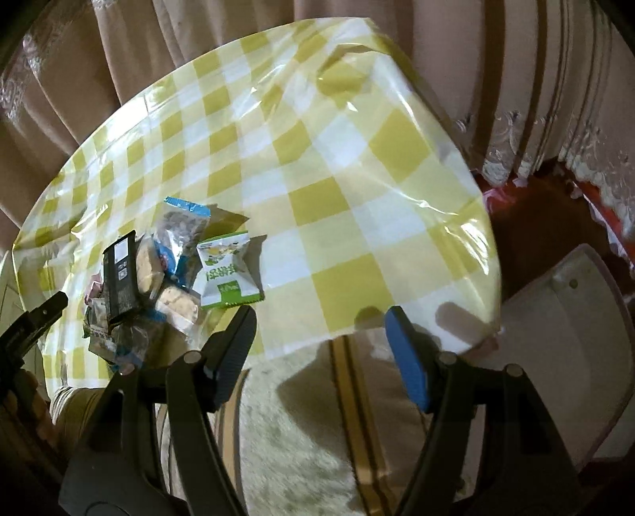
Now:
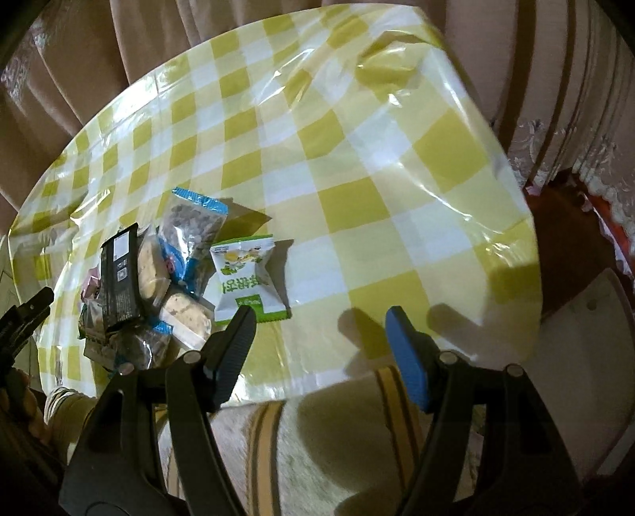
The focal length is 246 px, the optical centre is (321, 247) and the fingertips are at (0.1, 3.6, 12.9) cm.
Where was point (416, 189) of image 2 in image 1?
[374, 183]
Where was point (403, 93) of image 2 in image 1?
[358, 99]
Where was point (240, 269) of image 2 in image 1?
[220, 260]
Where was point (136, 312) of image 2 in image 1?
[135, 303]
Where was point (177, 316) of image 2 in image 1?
[170, 305]
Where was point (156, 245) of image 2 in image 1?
[151, 246]
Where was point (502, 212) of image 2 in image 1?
[452, 194]
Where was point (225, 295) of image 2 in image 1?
[209, 283]
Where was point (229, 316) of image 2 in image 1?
[213, 301]
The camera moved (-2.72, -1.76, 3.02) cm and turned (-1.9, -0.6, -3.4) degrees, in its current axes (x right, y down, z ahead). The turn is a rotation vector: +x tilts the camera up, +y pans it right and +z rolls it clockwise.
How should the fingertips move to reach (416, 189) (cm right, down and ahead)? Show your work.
In image 1: (374, 183)
Lens distortion: too large to triangulate
Depth by eye ≈ 21.1 cm
Right of the camera ≈ 8.8 cm
Down from the camera ≈ -5.3 cm
Offset = (right, down, depth) − fingertips = (8.8, -5.3, 21.1) − (0.1, 3.6, 12.9) = (8.7, -8.9, 8.2) cm
Between the fingers? no
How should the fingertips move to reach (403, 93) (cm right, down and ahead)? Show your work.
In image 1: (358, 99)
Lens distortion: too large to triangulate
Depth by eye ≈ 19.2 cm
Right of the camera ≈ 7.9 cm
Down from the camera ≈ -14.7 cm
Offset = (right, down, depth) − fingertips = (7.9, -14.7, 19.2) − (0.1, 3.6, 12.9) = (7.8, -18.3, 6.3) cm
Between the fingers? no
